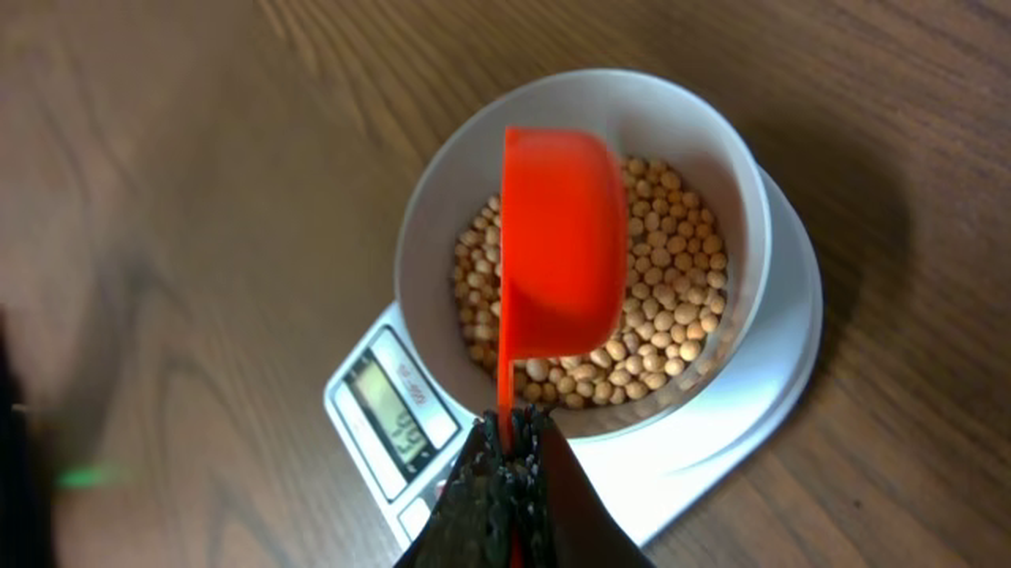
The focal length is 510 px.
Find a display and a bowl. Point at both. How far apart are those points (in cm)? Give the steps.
Display: at (381, 399), depth ≈ 25.2 cm
Bowl: at (629, 108), depth ≈ 17.2 cm
Offset across the image ≈ 15.5 cm
Depth offset = 25.2 - 17.2 = 8.0 cm
Distance = √(offset across the image² + depth offset²) = √(15.5² + 8.0²) = 17.4 cm
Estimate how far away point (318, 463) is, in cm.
28.2
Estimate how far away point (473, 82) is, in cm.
30.1
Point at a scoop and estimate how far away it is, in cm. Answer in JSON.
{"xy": [563, 213], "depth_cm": 11.9}
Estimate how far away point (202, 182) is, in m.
0.394
